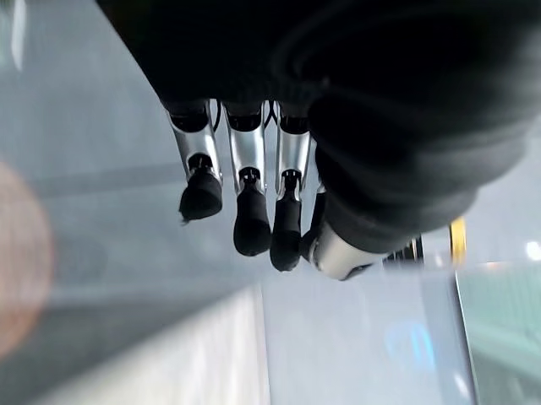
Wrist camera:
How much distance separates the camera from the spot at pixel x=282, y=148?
134 millimeters.
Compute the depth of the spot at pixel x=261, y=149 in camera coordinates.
141 millimeters.
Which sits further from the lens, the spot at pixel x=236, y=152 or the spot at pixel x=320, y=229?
The spot at pixel x=236, y=152.
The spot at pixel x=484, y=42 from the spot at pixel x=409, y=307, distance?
458 millimeters.
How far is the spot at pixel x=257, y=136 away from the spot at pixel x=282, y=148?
14 millimeters.
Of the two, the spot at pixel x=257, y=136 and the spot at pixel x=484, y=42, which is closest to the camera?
The spot at pixel x=484, y=42.
